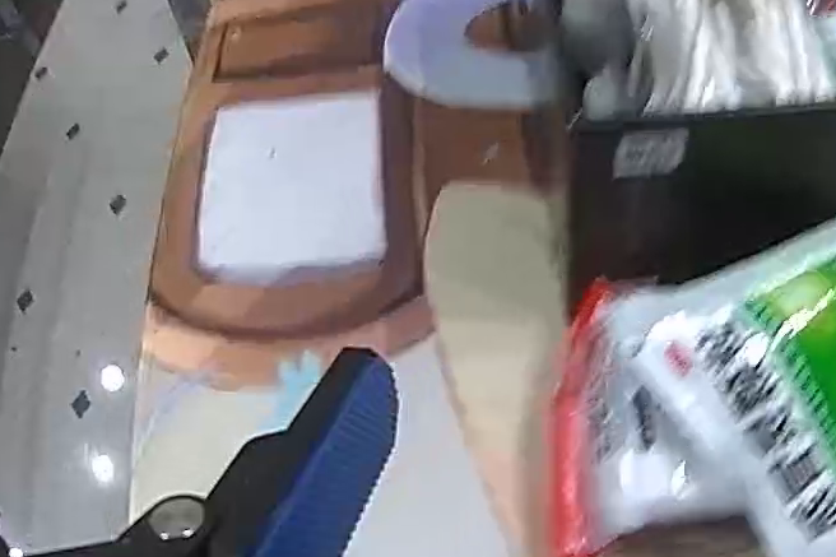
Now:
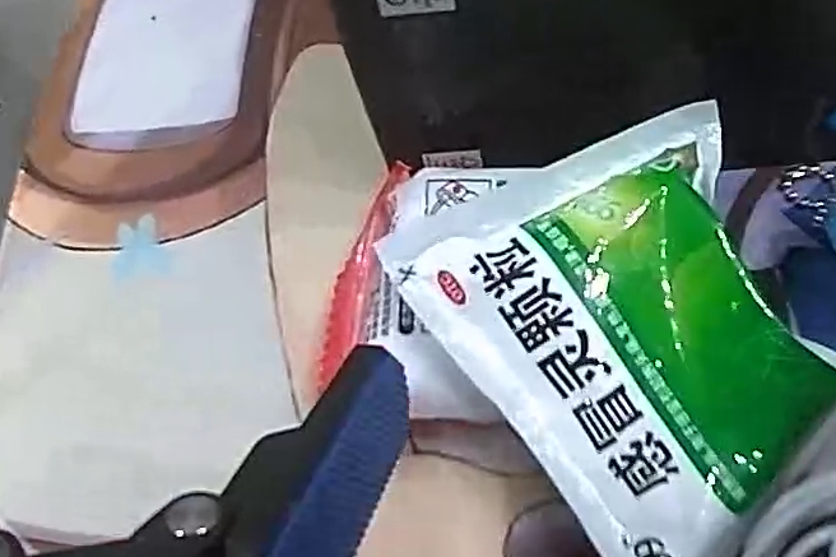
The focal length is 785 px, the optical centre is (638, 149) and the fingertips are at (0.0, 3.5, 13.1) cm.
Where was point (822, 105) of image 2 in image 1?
out of view
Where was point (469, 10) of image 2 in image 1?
[686, 165]
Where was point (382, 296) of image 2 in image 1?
[606, 420]
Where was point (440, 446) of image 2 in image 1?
[648, 542]
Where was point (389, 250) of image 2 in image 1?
[618, 380]
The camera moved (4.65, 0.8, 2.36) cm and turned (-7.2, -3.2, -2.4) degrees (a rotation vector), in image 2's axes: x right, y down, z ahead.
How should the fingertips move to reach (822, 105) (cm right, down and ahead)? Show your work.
Same point in image 1: out of view, so can't triangulate
Depth by eye ≈ 16.4 cm
Right of the camera = (x - centre x) * depth / focal length = (822 - 638) * 16.4 / 785 = 3.8 cm
Down from the camera = (y - centre y) * depth / focal length = (105 - 149) * 16.4 / 785 = -0.9 cm
Offset = (right, down, depth) - fingertips = (3.8, -0.9, 16.4) - (0.0, 3.5, 13.1) = (3.8, -4.4, 3.3) cm
Between the fingers? no
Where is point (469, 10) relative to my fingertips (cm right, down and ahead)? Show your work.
Same point in image 1: (686, 165)
Lens distortion: small
Corrected for the turn = (686, 165) rotated by (7.2, 3.2, 2.4) degrees = (732, 69)
Parallax in x = 732 - 469 = 263 px
Pixels from centre = 732 - 638 = 94 px
Depth = (focal length * move right - pixels from centre * move ahead) / parallax = (785 * 4.65 - 94 * 2.36) / 263 = (3650.25 - 221.84) / 263 = 3428.41 / 263 = 13.0 cm
Right of the camera = (x - centre x) * depth / focal length = (469 - 638) * 13.0 / 785 = -2.8 cm
Down from the camera = (y - centre y) * depth / focal length = (10 - 149) * 13.0 / 785 = -2.3 cm
Offset = (right, down, depth) - fingertips = (-2.8, -2.3, 13.0) - (0.0, 3.5, 13.1) = (-2.8, -5.8, -0.1) cm
Between the fingers? no
